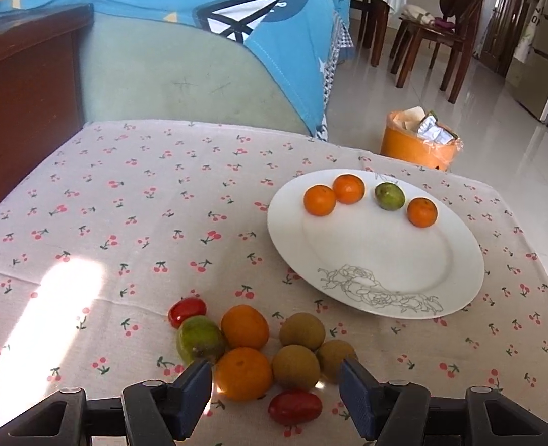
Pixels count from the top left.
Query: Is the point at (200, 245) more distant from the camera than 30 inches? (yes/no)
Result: no
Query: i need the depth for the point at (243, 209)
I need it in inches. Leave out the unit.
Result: 14
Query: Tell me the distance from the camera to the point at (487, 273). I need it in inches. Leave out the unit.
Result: 13
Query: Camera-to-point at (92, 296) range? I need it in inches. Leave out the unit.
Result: 10
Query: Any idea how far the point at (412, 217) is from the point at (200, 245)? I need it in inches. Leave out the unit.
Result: 8
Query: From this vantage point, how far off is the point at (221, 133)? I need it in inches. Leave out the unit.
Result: 19
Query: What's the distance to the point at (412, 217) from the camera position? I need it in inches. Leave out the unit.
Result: 14
